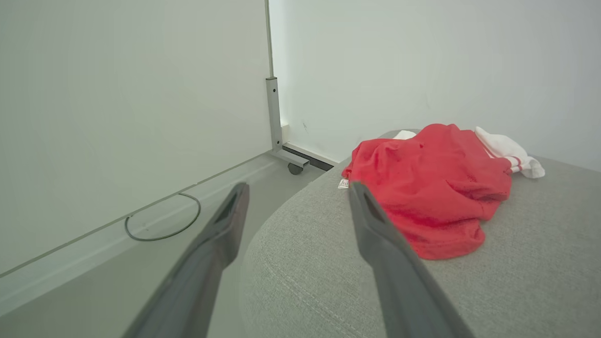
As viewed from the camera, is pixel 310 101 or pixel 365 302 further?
pixel 310 101

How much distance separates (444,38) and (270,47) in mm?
557

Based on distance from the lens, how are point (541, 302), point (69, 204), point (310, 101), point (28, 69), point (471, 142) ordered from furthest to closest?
point (310, 101) → point (69, 204) → point (28, 69) → point (471, 142) → point (541, 302)

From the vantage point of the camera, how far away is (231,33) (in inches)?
31.34

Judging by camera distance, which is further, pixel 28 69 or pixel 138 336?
pixel 28 69

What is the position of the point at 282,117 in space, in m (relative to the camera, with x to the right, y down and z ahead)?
(-0.080, -0.228, 1.111)

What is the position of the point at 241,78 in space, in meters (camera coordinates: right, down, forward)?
(-0.203, -0.312, 0.873)

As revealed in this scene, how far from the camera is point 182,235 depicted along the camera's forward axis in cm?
82.4

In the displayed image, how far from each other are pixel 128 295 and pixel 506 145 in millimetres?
909

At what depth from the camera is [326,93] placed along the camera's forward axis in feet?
3.017

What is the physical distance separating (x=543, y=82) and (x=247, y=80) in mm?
809

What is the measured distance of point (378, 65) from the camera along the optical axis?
2.512 ft

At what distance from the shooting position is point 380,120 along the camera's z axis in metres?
0.819

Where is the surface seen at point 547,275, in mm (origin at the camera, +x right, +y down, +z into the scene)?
(245, 106, 233)

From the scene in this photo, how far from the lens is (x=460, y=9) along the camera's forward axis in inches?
23.46

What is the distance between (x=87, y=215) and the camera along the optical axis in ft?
2.208

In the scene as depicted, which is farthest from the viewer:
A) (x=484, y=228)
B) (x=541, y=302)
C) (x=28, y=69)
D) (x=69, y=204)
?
(x=69, y=204)

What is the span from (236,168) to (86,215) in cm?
53.4

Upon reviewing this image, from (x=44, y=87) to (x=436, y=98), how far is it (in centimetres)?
96.4

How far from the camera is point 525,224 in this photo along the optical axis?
28.8cm

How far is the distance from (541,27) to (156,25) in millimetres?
896

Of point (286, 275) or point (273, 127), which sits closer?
point (286, 275)

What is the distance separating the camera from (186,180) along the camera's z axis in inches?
33.71
